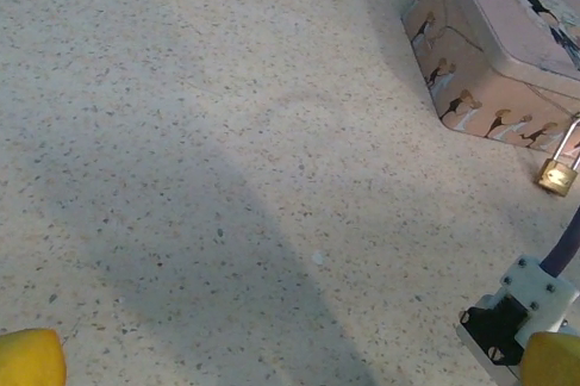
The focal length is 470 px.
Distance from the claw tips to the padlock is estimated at 41 cm.
